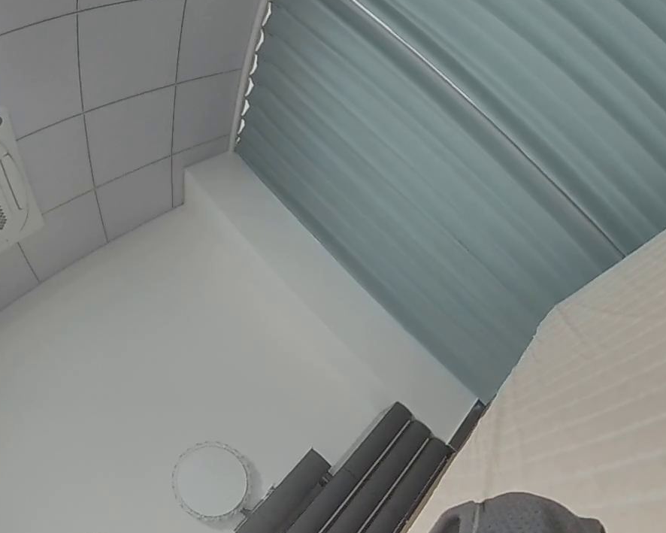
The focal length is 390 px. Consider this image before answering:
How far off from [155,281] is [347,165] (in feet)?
5.471

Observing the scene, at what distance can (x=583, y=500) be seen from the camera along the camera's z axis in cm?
45.4

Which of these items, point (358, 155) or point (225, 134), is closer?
point (358, 155)

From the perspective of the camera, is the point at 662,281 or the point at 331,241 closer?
the point at 662,281

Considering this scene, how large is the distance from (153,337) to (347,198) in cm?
165.7

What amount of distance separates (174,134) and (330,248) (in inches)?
55.50

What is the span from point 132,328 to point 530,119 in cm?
281.9

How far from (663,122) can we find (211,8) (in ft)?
8.117

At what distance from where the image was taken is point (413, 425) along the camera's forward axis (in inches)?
98.79

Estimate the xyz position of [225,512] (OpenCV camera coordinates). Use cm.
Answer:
(-77.1, 148.0, 226.6)

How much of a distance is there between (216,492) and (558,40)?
3.038 metres

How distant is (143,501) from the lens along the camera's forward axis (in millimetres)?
2222

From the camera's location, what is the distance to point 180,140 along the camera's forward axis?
115.19 inches

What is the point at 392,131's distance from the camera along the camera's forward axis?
7.063ft

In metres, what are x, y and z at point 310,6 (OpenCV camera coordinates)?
(-0.230, -1.515, 2.174)

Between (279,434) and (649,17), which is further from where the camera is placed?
(279,434)

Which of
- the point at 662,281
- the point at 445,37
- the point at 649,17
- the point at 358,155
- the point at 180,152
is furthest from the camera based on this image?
the point at 180,152

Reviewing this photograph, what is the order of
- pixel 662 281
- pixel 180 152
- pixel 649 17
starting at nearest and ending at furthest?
pixel 662 281
pixel 649 17
pixel 180 152

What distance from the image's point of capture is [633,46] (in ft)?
3.584

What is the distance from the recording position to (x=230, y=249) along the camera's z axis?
319.0 cm

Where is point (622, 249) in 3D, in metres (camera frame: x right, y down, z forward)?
(1.298, -0.107, 1.454)

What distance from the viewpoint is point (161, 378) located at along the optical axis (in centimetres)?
265.9

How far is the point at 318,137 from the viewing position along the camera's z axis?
2.612 metres
